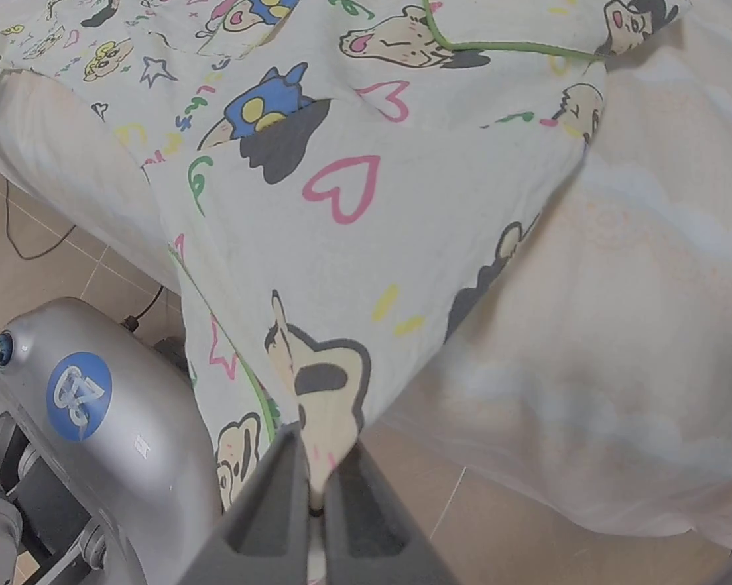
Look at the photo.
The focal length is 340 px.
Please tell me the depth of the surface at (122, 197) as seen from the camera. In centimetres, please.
About 14.3 centimetres
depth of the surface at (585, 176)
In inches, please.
About 4.2 inches
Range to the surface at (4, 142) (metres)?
About 0.187 metres
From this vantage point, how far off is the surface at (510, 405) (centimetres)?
About 11.6 centimetres
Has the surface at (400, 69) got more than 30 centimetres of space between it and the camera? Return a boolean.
False
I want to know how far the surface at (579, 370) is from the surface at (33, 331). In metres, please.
About 0.506 metres
